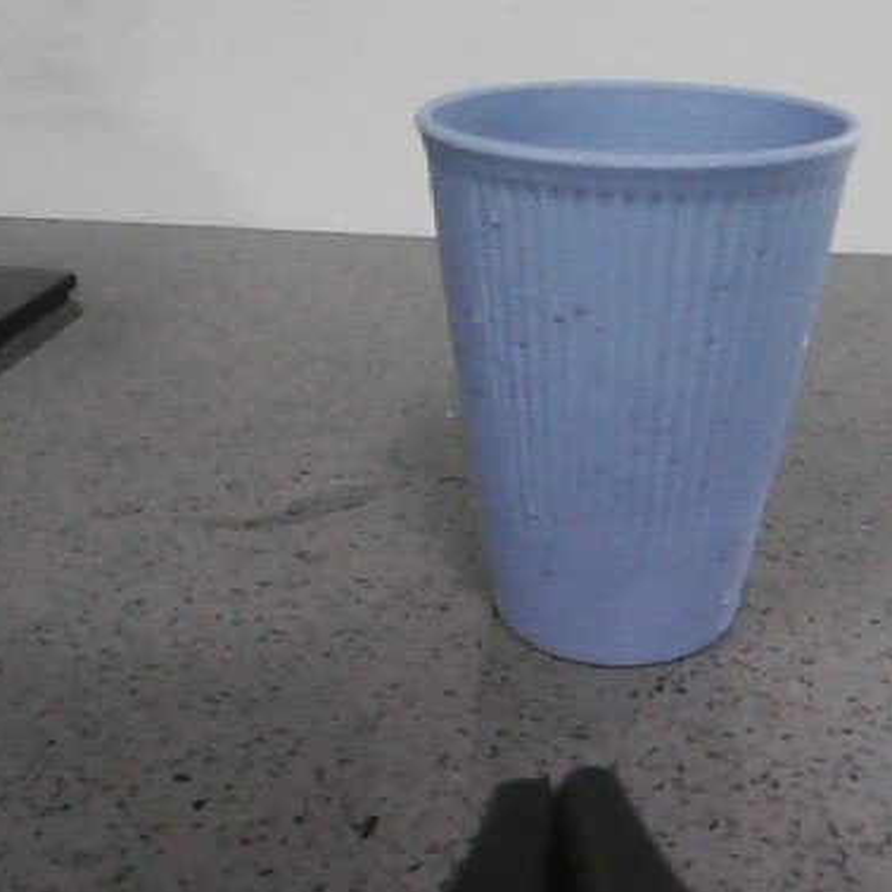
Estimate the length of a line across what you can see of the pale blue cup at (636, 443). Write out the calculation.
Physical span ≈ 12.8 cm
Edge pixels: (636, 84), (636, 665)
Apparent span = 665 − 84 = 581 px
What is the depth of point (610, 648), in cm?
24.6
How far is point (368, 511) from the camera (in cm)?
31.1
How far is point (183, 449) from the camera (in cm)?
34.1
